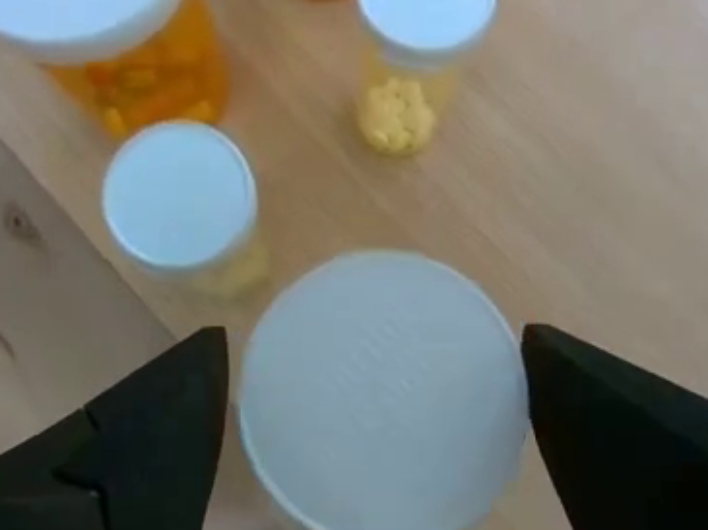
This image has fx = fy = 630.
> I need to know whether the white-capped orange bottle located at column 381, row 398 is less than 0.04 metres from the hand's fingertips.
Yes.
